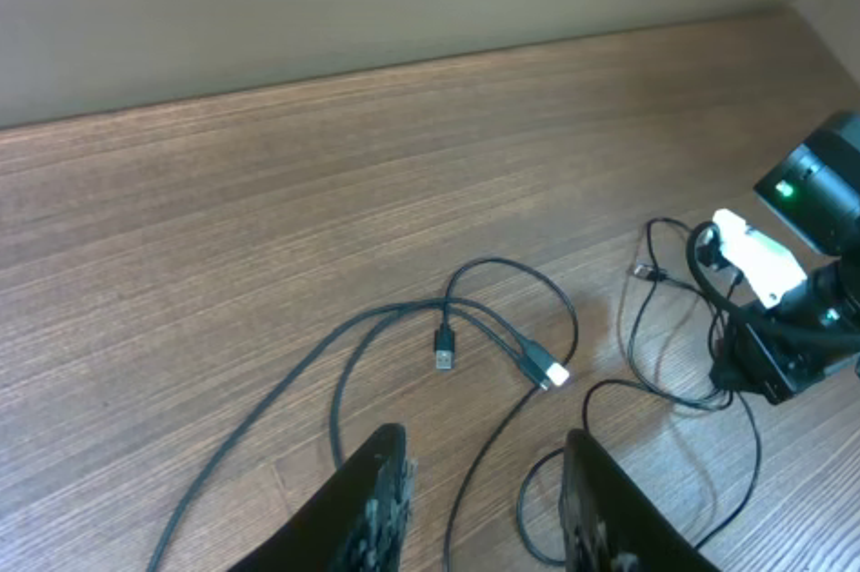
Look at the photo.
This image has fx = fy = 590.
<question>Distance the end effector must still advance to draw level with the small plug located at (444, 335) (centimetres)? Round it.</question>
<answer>Approx. 30 cm.</answer>
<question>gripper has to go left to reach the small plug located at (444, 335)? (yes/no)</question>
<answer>Yes.</answer>
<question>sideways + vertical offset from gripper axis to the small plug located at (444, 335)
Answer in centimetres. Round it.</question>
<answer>Left by 4 cm and down by 18 cm.</answer>
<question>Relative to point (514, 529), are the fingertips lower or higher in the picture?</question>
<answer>Higher.</answer>
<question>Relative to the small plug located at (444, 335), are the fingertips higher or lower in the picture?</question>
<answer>Lower.</answer>
